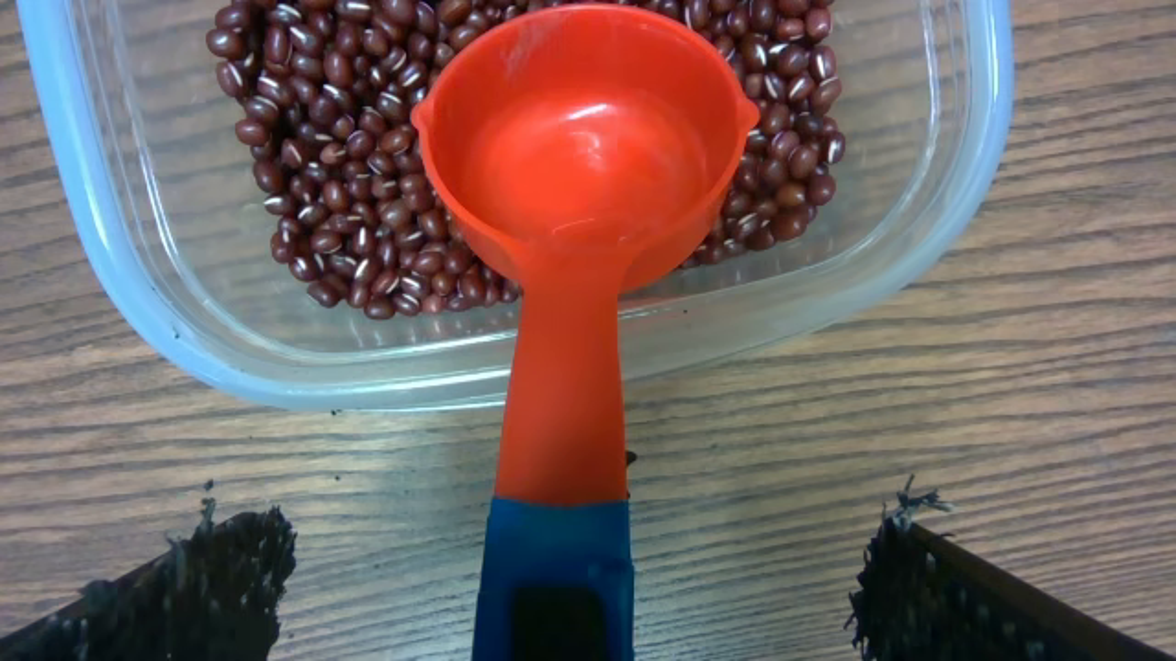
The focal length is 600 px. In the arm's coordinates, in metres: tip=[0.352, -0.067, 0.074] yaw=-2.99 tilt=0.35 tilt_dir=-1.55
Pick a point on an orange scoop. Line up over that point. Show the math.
Orange scoop: pixel (585, 116)
Where the gripper would land: (581, 546)
Gap right in the picture ~ 0.002 m
Gap up in the picture ~ 0.078 m
Picture right, in the arm's axes = (cos(yaw), sin(yaw)) = (cos(-2.99), sin(-2.99)) = (-0.989, -0.151)
Picture up, in the arm's axes = (-sin(yaw), cos(yaw)) = (0.151, -0.989)
Move = gap right * picture right + gap up * picture up = 0.002 * (-0.989, -0.151) + 0.078 * (0.151, -0.989) = (0.010, -0.077) m
Target = tip + move = (0.352, -0.067) + (0.010, -0.077) = (0.362, -0.144) m
Length of the move = sqrt(0.010**2 + (-0.077)**2) = 0.078 m
Lined up before the move (within 0.02 m)? 0.078 >= 0.02, so no
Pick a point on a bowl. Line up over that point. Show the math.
Bowl: pixel (144, 72)
Where the gripper would land: (581, 546)
Gap right in the picture ~ -0.120 m
Gap up in the picture ~ 0.099 m
Picture right, in the arm's axes = (cos(yaw), sin(yaw)) = (cos(-2.99), sin(-2.99)) = (-0.989, -0.151)
Picture up, in the arm's axes = (-sin(yaw), cos(yaw)) = (0.151, -0.989)
Move = gap right * picture right + gap up * picture up = -0.120 * (-0.989, -0.151) + 0.099 * (0.151, -0.989) = (0.134, -0.080) m
Target = tip + move = (0.352, -0.067) + (0.134, -0.080) = (0.486, -0.147) m
Length of the move = sqrt(0.134**2 + (-0.080)**2) = 0.156 m
Lined up before the move (within 0.02 m)? 0.156 >= 0.02, so no
